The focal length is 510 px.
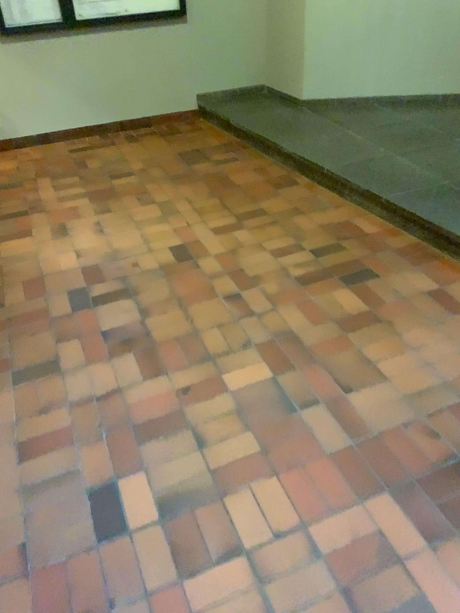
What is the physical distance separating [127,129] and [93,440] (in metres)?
3.49

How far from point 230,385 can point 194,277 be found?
81cm

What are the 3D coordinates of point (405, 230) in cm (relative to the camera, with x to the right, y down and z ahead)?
(103, -41, 296)

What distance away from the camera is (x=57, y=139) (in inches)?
177

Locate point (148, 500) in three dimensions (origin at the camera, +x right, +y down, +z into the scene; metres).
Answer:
(-0.26, 0.66, 1.67)

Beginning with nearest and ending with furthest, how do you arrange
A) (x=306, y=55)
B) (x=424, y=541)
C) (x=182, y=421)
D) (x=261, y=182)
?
(x=424, y=541) < (x=182, y=421) < (x=261, y=182) < (x=306, y=55)

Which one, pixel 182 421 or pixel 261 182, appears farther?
pixel 261 182

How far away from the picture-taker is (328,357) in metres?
2.17

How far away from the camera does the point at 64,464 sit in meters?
1.80

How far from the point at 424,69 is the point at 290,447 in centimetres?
382

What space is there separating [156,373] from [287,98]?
3.44m

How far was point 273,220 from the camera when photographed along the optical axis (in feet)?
10.4

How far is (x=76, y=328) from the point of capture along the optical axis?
2.41 metres

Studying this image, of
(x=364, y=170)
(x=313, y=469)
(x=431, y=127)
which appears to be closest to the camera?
(x=313, y=469)

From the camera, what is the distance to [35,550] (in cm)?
155

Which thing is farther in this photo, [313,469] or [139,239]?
[139,239]

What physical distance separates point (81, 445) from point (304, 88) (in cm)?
372

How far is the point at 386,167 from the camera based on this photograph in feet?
11.1

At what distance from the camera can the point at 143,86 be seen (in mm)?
4535

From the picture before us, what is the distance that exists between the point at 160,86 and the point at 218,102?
0.54 m

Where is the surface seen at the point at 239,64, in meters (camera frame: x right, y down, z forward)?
(0.10, -2.23, 4.82)

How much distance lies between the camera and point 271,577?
146cm
